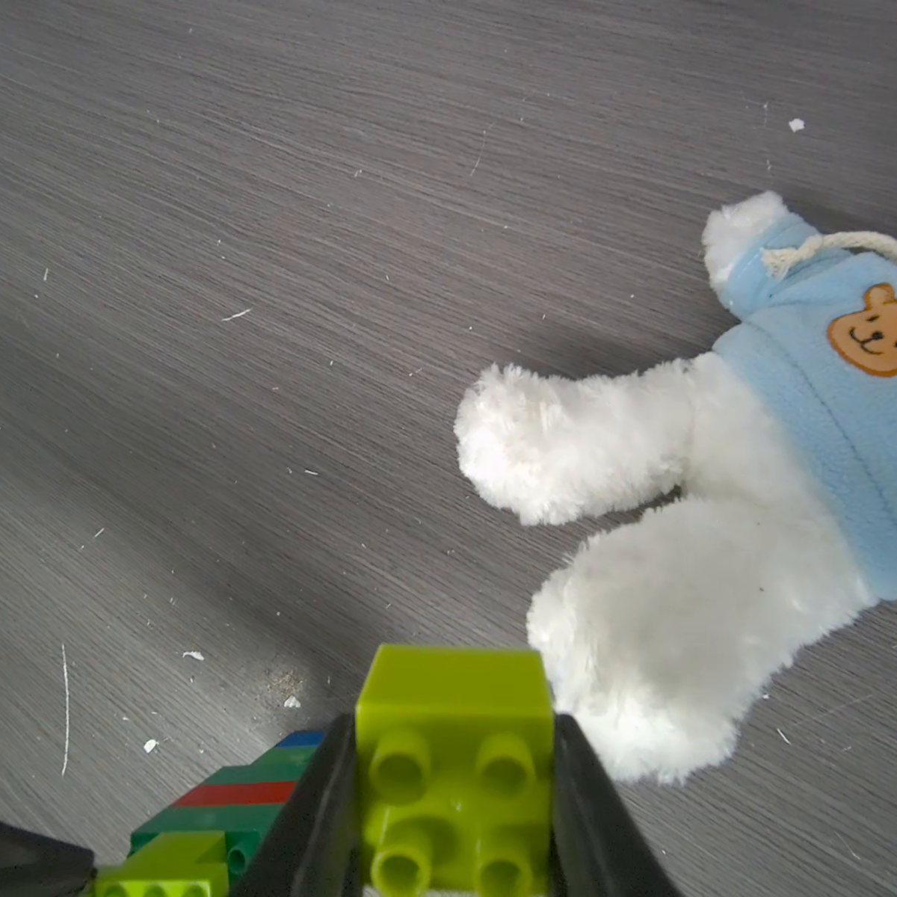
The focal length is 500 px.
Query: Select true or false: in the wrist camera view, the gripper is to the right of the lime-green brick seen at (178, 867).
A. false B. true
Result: B
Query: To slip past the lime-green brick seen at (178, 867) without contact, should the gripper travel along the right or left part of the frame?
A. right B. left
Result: A
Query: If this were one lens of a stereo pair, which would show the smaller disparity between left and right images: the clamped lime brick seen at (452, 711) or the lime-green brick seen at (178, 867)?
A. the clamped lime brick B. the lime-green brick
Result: B
